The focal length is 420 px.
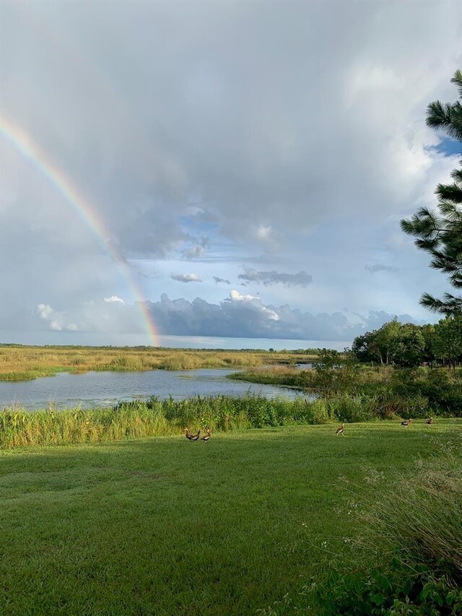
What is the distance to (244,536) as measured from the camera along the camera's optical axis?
12.3 feet

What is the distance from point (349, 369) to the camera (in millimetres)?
15562

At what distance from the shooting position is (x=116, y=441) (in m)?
9.12

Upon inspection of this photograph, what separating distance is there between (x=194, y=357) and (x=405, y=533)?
55.0 meters

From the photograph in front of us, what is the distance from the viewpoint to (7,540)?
3.74 m

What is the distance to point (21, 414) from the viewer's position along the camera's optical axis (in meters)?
9.89

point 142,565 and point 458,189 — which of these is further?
point 458,189

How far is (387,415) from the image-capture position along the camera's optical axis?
13055mm

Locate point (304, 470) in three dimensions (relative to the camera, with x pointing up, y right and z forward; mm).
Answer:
(-2338, 1055, 6055)

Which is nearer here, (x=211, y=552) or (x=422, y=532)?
(x=422, y=532)

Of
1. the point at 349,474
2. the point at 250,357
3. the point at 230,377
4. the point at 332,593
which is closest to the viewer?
the point at 332,593

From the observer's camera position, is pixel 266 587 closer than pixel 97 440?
Yes

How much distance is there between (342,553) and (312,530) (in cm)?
94

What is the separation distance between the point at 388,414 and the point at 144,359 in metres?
38.8

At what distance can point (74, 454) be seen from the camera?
7.51 m

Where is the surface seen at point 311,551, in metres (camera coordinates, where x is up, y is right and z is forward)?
(-2.00, 0.66, 3.45)

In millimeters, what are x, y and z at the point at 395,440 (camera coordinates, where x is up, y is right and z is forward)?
(-2598, 3227, 8227)

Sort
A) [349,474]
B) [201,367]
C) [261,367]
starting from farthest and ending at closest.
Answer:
[201,367], [261,367], [349,474]

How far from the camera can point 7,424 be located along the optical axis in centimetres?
939

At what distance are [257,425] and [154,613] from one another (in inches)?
369

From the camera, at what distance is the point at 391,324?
4188cm

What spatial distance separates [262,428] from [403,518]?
29.1ft

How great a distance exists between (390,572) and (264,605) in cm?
98
